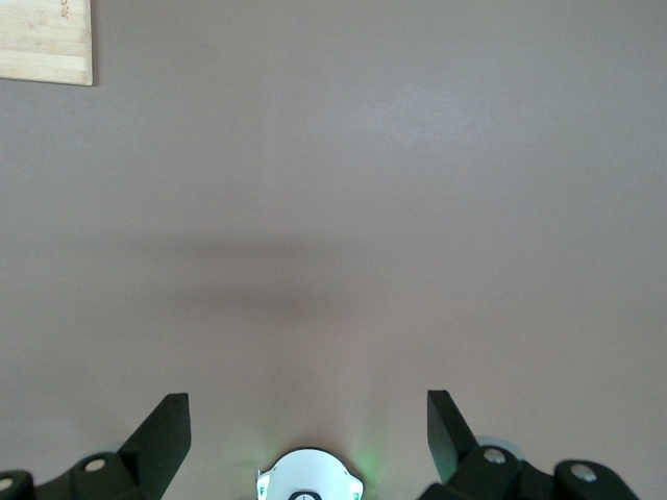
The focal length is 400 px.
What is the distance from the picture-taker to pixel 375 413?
0.690 meters

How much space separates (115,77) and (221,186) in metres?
0.219

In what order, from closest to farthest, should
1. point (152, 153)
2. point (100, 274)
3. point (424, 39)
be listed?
point (424, 39) → point (152, 153) → point (100, 274)

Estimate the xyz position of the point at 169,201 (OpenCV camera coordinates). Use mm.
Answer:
(-259, -78, 624)

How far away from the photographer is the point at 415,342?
66.1cm

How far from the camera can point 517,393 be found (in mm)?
675

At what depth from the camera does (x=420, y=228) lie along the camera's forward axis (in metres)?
0.622

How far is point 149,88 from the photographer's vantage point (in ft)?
1.935

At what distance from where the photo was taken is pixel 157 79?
1.926 ft

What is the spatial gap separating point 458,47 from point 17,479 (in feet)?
2.079

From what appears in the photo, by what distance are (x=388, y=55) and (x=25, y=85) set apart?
1.759ft

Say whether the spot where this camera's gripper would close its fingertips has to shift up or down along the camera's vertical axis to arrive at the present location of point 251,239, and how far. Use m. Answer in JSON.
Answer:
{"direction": "up", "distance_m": 0.079}

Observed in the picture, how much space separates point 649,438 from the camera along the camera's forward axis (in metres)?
0.684

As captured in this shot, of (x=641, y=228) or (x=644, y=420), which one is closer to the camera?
(x=641, y=228)

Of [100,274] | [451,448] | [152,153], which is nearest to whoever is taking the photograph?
[451,448]

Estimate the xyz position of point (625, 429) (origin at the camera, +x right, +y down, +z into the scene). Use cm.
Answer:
(49.5, 30.4, 68.2)

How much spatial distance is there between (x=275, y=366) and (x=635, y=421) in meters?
0.617

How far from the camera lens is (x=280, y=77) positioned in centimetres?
58.2

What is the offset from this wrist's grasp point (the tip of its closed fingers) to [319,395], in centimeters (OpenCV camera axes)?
(-1.8, 18.5, 52.2)

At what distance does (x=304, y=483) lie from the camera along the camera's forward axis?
648 mm

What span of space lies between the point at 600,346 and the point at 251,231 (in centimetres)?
59.5

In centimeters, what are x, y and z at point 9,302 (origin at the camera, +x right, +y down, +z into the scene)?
(-54.4, 8.5, 66.6)

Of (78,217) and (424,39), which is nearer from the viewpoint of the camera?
(424,39)

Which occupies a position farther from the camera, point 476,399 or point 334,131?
point 476,399

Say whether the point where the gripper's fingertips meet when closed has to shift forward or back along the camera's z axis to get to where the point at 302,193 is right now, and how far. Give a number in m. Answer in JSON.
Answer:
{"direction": "forward", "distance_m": 0.452}

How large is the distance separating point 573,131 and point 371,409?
542mm

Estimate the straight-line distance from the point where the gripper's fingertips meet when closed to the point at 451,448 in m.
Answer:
0.065
